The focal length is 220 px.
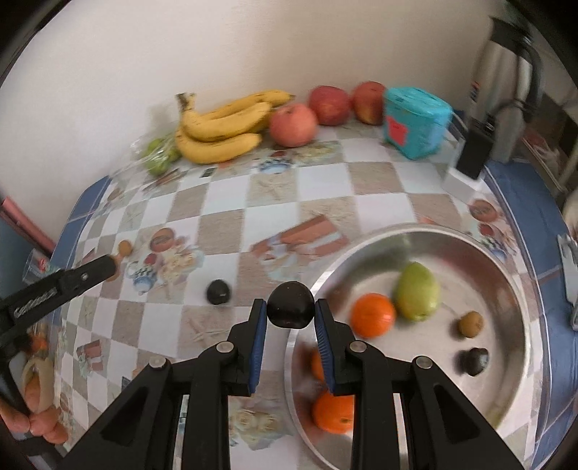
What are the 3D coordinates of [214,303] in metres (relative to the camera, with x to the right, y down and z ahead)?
(-0.072, 0.054, 0.205)

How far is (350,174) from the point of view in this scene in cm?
26.2

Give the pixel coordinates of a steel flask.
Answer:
[506,72]

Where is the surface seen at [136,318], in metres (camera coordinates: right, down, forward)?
(-0.196, 0.090, 0.227)

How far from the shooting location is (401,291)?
158 mm

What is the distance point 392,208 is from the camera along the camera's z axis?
0.225m

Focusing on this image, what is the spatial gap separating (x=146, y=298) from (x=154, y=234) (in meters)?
0.102

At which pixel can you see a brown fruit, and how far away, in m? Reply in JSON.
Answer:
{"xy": [470, 324], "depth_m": 0.132}

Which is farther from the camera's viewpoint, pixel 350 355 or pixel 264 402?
pixel 264 402

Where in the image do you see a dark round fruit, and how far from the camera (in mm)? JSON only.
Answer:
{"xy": [290, 310], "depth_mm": 116}

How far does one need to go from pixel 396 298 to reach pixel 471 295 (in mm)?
85

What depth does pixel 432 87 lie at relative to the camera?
289 mm

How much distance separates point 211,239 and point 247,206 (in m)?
0.061

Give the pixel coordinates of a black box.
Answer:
(473,152)

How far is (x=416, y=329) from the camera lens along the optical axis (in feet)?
0.535

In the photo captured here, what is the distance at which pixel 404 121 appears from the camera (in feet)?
0.720

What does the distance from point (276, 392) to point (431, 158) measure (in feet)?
1.148

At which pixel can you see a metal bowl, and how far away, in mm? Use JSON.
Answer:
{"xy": [361, 249], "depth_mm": 179}

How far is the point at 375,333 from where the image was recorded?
0.153 m

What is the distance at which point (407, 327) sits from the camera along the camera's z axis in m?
0.166

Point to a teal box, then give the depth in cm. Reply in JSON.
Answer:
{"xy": [415, 122], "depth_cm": 20.8}

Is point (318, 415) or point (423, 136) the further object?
point (423, 136)

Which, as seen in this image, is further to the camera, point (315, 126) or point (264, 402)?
point (315, 126)
